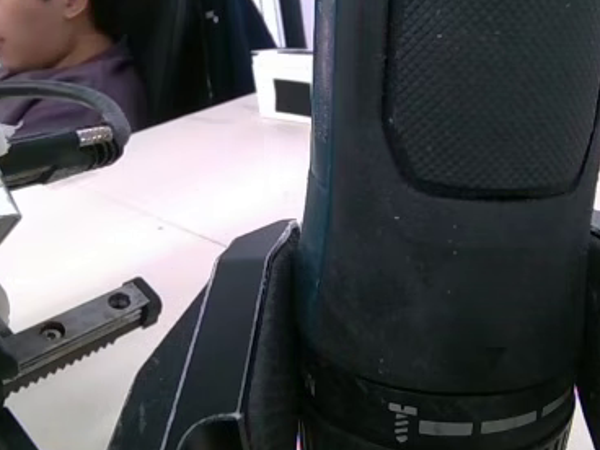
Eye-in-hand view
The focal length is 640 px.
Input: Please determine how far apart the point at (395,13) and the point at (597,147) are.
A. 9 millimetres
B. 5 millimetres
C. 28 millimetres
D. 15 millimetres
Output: C
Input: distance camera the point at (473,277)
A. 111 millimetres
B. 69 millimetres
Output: B
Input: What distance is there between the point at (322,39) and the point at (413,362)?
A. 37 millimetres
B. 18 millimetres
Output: A
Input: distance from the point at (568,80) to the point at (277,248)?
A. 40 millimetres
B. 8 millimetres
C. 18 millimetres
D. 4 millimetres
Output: A
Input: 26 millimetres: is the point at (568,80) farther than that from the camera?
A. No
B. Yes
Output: B
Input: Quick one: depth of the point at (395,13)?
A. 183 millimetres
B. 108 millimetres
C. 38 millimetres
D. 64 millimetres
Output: D
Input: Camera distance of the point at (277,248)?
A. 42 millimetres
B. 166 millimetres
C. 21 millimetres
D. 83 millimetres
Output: D
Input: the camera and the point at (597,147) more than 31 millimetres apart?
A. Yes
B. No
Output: A
